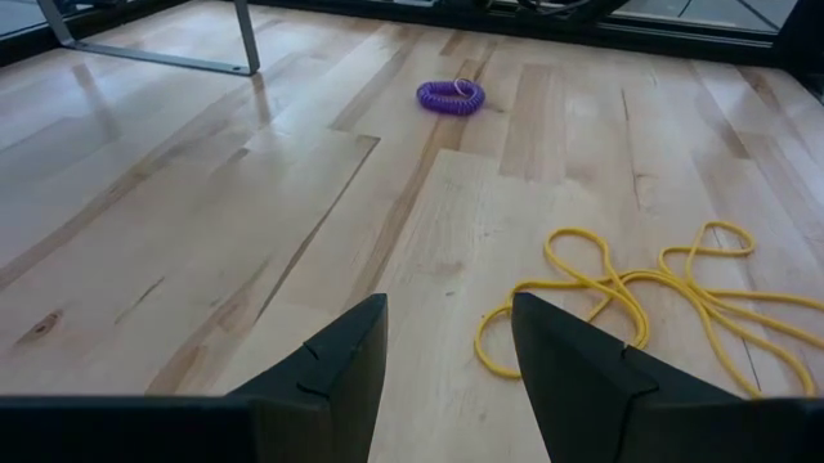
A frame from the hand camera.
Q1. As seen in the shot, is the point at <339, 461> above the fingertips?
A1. no

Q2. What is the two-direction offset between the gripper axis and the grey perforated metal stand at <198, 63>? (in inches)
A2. left by 8.6 / up by 3.0

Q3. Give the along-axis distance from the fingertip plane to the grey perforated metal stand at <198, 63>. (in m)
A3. 0.330

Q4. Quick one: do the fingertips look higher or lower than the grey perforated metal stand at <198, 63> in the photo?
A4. lower

